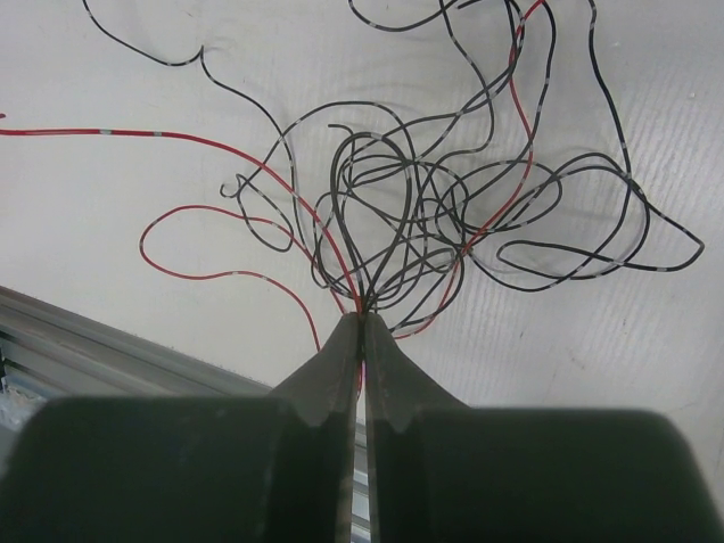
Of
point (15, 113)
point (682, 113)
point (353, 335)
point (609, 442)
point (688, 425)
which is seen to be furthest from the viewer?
point (15, 113)

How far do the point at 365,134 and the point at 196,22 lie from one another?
12.4cm

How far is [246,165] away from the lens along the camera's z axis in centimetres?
27.0

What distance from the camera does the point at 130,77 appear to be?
28.5 centimetres

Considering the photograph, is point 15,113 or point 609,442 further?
point 15,113

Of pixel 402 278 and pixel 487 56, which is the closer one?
pixel 487 56

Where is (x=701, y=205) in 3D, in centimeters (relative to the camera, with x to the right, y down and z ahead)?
(14.5, -2.8, 18.6)

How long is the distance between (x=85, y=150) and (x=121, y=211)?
0.049m

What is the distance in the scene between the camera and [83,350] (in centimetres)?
38.2

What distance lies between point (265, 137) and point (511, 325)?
0.175m

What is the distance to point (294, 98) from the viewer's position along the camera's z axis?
246 mm

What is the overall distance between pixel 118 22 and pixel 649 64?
0.972 ft

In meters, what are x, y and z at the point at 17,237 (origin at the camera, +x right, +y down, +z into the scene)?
(-0.291, -0.029, 0.373)

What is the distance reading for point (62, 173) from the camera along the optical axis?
0.332 meters

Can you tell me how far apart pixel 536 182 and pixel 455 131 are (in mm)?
46

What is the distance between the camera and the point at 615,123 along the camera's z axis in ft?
0.624

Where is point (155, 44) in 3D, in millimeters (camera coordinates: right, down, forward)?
(-127, -139, 271)

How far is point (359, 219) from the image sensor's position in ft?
0.826

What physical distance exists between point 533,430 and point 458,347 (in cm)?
22.5

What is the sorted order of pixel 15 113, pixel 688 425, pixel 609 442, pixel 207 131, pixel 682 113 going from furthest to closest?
pixel 15 113
pixel 207 131
pixel 688 425
pixel 682 113
pixel 609 442

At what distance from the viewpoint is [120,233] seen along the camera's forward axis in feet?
1.075

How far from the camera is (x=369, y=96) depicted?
0.752ft

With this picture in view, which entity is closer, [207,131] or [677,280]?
[677,280]
